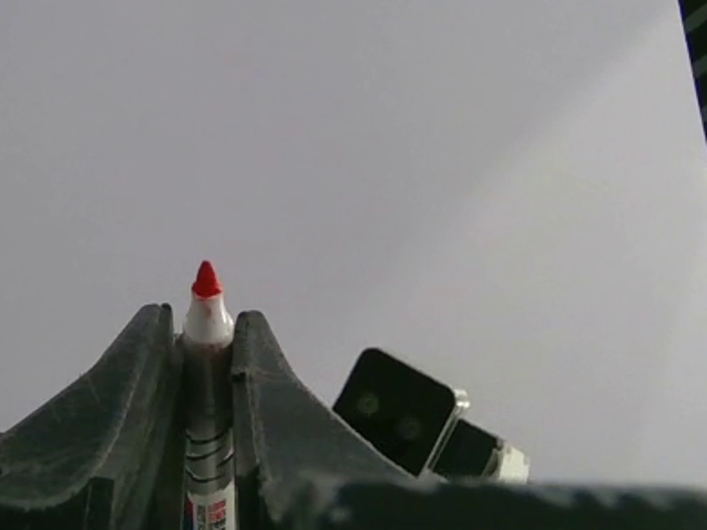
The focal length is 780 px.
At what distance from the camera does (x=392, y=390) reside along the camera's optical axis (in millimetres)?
303

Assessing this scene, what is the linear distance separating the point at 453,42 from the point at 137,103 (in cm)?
36.1

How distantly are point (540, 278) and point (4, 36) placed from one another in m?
0.640

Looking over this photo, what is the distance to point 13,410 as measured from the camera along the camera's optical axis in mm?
749

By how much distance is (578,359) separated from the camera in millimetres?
863

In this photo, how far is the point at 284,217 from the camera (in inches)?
32.70

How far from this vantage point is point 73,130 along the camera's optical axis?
80.4cm

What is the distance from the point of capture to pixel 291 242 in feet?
2.715

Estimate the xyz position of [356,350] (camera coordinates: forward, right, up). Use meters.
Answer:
(0.822, 0.000, -0.088)

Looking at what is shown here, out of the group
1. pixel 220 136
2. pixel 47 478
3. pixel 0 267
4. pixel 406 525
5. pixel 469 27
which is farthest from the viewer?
pixel 469 27

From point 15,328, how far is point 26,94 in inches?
10.04

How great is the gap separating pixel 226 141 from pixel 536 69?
359mm

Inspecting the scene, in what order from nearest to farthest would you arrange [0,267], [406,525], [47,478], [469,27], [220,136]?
1. [406,525]
2. [47,478]
3. [0,267]
4. [220,136]
5. [469,27]

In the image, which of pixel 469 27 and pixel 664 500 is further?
pixel 469 27

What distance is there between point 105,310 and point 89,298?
0.85 inches

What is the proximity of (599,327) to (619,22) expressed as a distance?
0.352 meters

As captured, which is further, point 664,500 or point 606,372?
point 606,372

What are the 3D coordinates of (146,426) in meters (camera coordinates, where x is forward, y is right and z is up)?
(0.087, -0.024, -0.018)

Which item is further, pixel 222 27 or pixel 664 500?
pixel 222 27

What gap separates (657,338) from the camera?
0.883 m

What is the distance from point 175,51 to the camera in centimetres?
83.8

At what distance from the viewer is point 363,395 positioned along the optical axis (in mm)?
305

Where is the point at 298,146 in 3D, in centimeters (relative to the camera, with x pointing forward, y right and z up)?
(84.5, -6.2, 12.8)
